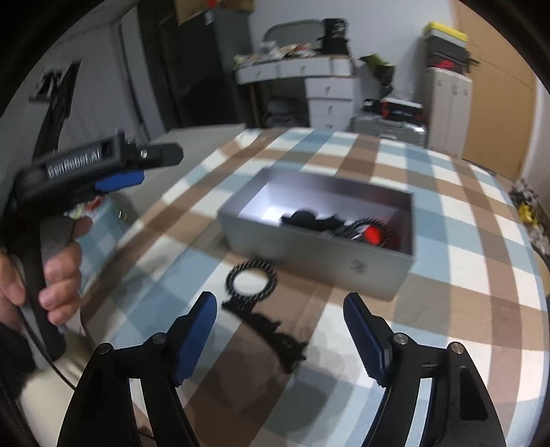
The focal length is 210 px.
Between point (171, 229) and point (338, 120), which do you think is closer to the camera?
point (171, 229)

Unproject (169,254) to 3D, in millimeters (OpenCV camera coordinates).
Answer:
(-151, 21, 259)

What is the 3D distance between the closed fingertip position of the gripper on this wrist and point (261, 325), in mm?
58

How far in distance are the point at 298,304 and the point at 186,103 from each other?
7.913 feet

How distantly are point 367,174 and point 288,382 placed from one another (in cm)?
33.7

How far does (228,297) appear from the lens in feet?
0.669

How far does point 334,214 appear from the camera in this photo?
25.8 cm

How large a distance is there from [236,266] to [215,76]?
1.937 metres

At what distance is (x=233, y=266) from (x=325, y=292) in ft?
0.342

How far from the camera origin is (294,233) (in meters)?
0.172

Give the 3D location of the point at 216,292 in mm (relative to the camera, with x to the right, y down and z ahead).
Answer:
(-68, 55, 210)

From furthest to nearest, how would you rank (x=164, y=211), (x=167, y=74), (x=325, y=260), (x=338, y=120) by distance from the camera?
(x=167, y=74) → (x=338, y=120) → (x=164, y=211) → (x=325, y=260)

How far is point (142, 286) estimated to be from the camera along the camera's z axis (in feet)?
0.731

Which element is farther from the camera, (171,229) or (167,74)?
(167,74)

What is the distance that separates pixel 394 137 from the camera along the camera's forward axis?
0.995 meters

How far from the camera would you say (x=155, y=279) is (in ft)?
0.751

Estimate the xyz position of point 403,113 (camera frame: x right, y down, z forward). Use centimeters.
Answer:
(68.5, -70.2, 89.2)

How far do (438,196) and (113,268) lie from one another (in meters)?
0.538

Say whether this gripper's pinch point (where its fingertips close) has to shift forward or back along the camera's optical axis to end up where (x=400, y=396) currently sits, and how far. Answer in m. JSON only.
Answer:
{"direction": "back", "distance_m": 0.087}

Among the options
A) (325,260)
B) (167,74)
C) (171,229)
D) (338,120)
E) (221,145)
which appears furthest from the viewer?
(167,74)

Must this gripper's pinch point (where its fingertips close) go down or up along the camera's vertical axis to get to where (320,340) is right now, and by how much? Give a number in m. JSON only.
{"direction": "down", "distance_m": 0.049}

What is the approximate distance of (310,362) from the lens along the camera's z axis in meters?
0.150

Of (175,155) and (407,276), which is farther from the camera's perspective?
(407,276)

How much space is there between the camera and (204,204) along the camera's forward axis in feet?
1.089

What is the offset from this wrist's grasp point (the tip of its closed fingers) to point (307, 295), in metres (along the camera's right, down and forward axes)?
(0.024, 0.017, 0.067)

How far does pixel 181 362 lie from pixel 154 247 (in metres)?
0.260

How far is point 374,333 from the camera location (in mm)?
75
